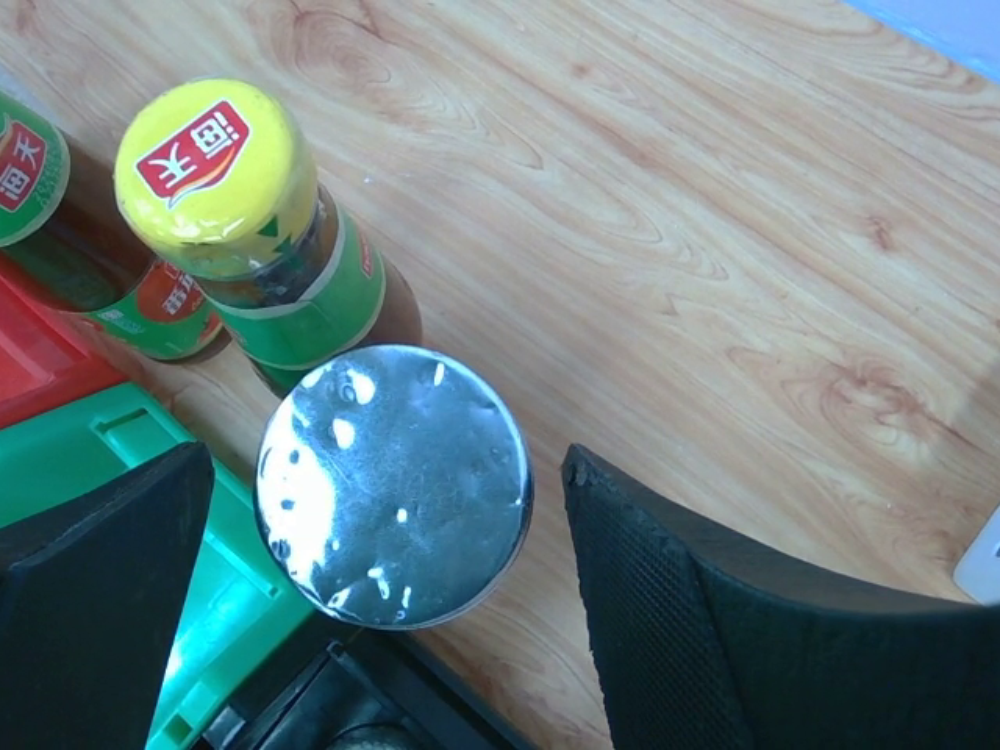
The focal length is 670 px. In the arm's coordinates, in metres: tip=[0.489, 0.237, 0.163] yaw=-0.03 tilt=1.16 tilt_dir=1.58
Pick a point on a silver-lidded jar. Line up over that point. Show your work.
Silver-lidded jar: pixel (391, 460)
Going straight down, the gripper lands at: (379, 458)
Gap right in the picture ≈ 0.004 m
Gap up in the picture ≈ -0.002 m
Picture right, in the arm's axes = (cos(yaw), sin(yaw)) = (cos(-0.03), sin(-0.03)) = (1.000, -0.030)
Picture up, in the arm's axes = (-sin(yaw), cos(yaw)) = (0.030, 1.000)
Move = gap right × picture right + gap up × picture up = 0.004 × (1.000, -0.030) + (-0.002) × (0.030, 1.000) = (0.004, -0.002) m
Target = tip + move = (0.489, 0.237) + (0.004, -0.002) = (0.493, 0.235) m
Length of the move = √(0.004² + (-0.002)²) = 0.004 m
Lined up before the move (within 0.02 m)? 0.004 < 0.02, so yes
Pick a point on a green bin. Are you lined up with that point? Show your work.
Green bin: pixel (46, 460)
Going straight down, the gripper lands at: (379, 458)
Gap right in the picture ≈ -0.135 m
Gap up in the picture ≈ 0.015 m
Picture right, in the arm's axes = (cos(yaw), sin(yaw)) = (cos(-0.03), sin(-0.03)) = (1.000, -0.030)
Picture up, in the arm's axes = (-sin(yaw), cos(yaw)) = (0.030, 1.000)
Move = gap right × picture right + gap up × picture up = -0.135 × (1.000, -0.030) + 0.015 × (0.030, 1.000) = (-0.135, 0.019) m
Target = tip + move = (0.489, 0.237) + (-0.135, 0.019) = (0.354, 0.256) m
Length of the move = √((-0.135)² + 0.019²) = 0.136 m
Lined up (within 0.02 m)? 0.136 ≥ 0.02, so no
